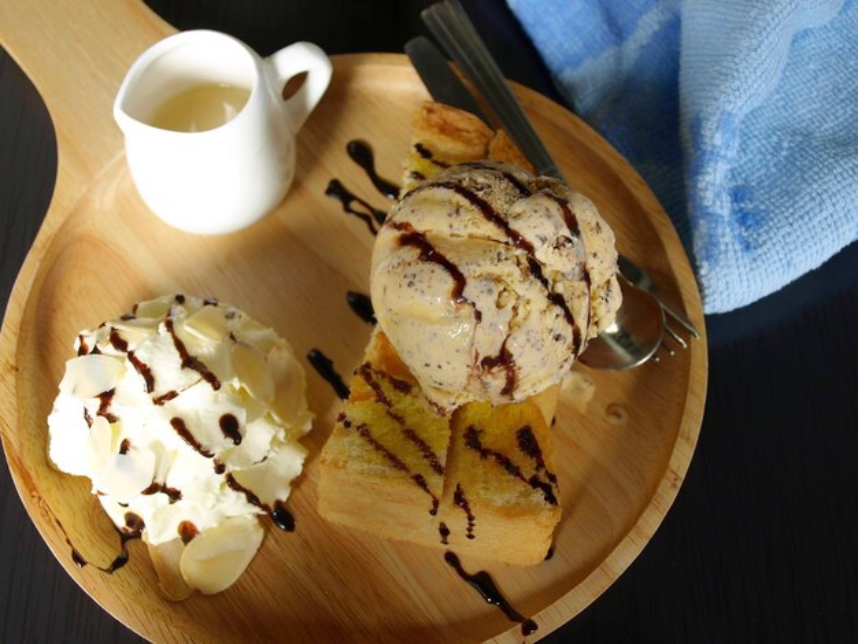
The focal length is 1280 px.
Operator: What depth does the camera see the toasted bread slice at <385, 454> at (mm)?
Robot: ~352 mm.
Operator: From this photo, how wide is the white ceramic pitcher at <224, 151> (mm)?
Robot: ~64 mm.
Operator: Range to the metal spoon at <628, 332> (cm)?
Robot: ~38 cm.
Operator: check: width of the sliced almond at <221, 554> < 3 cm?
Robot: Yes.
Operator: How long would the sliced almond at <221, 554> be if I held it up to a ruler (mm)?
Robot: ~26 mm.
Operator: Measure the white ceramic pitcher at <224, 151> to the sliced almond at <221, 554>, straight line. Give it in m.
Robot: ~0.11 m.
